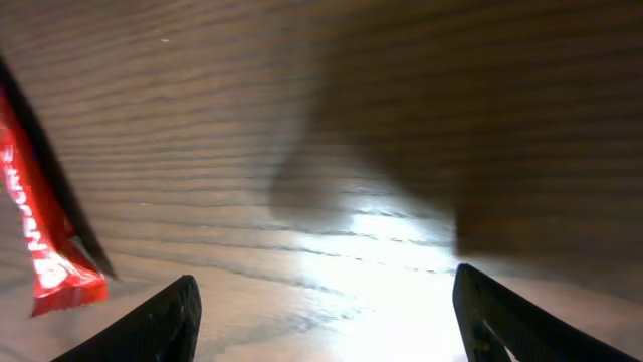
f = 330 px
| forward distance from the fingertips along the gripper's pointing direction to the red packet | 47 millimetres |
